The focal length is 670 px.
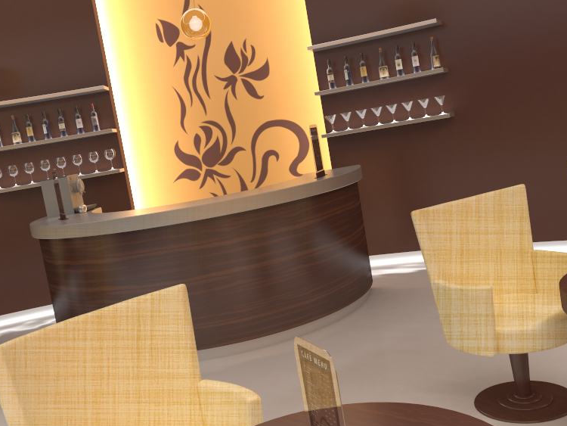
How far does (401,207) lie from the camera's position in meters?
6.76

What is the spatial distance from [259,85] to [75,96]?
80.1 inches

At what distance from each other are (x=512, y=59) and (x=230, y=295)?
3.43 metres

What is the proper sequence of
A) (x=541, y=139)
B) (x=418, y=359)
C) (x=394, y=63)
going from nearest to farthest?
(x=418, y=359)
(x=541, y=139)
(x=394, y=63)

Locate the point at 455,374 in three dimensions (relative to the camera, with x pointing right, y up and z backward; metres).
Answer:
(0.96, -0.90, -3.78)

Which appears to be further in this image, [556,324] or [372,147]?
[372,147]

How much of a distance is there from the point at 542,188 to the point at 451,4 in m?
1.90

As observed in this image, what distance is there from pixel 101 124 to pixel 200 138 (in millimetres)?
1205

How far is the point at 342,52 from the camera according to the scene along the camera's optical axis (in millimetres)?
6688

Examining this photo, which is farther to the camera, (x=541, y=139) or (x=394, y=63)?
(x=394, y=63)

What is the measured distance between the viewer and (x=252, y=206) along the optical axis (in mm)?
4651

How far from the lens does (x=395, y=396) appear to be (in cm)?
362

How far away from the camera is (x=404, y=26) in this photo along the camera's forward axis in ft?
20.4

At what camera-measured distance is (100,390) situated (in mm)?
2287

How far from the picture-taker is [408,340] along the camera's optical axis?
4480mm

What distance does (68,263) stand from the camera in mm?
4983

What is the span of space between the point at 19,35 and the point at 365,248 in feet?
13.9

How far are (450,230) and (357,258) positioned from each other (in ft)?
6.48

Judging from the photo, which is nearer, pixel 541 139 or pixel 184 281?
pixel 184 281

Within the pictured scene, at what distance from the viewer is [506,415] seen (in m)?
3.18

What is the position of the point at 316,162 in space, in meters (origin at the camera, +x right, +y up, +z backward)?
(0.26, 0.40, -5.24)

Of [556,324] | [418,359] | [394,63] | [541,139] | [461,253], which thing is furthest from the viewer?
[394,63]

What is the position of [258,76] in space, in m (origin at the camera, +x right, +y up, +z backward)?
(-0.28, 1.55, -7.62)
